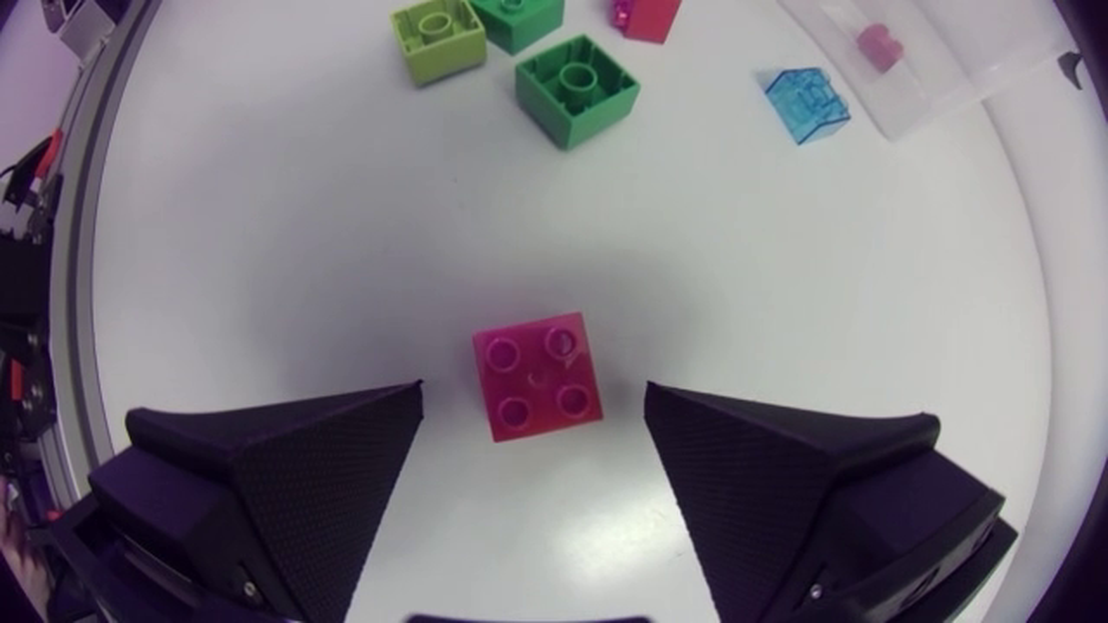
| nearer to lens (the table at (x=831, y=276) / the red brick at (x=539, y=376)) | red brick |
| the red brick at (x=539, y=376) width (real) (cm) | 3.2 |
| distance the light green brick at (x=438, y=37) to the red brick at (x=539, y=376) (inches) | 5.1 |
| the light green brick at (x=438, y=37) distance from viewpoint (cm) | 12.7 |
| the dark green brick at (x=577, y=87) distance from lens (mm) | 130 |
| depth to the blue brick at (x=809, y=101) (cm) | 13.0 |
